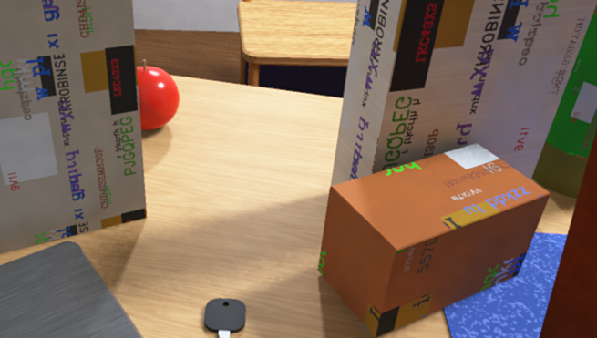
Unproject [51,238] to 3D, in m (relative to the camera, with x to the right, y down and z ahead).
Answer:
(-0.180, 0.050, 0.434)

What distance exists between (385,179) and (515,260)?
0.12 m

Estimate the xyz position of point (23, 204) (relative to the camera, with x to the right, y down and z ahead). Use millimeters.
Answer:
(-189, 24, 408)

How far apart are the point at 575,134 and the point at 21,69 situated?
42.8 cm

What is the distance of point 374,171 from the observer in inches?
17.25

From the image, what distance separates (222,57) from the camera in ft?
8.51

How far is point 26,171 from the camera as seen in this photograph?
1.300 feet

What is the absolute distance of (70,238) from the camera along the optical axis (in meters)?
0.44

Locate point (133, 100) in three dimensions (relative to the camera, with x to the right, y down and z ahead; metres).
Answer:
(-0.112, -0.046, 0.406)

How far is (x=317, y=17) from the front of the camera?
179.5 cm

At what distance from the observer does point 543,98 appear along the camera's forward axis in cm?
46.0

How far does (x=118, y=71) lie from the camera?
1.278 feet

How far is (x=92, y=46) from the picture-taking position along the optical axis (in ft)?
1.22

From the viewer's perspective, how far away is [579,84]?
1.636ft
